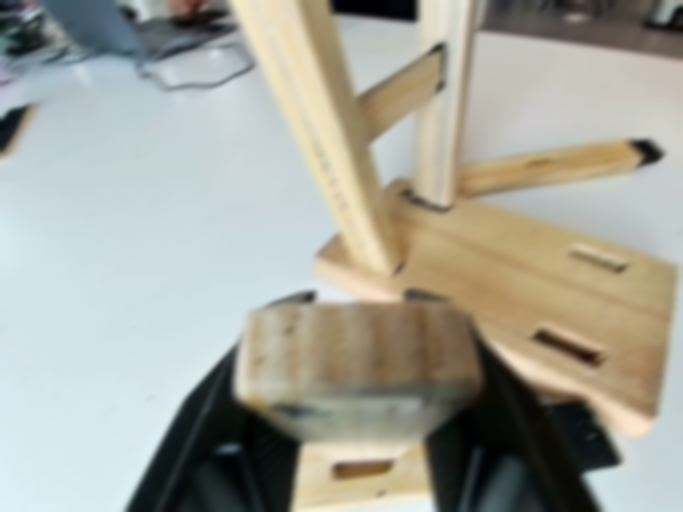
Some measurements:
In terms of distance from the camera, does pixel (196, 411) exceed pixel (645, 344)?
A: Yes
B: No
B
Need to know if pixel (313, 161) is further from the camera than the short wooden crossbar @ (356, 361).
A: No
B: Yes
B
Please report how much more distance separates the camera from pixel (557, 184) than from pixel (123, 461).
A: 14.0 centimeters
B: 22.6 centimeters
A
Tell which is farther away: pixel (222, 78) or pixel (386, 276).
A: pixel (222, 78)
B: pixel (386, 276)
A
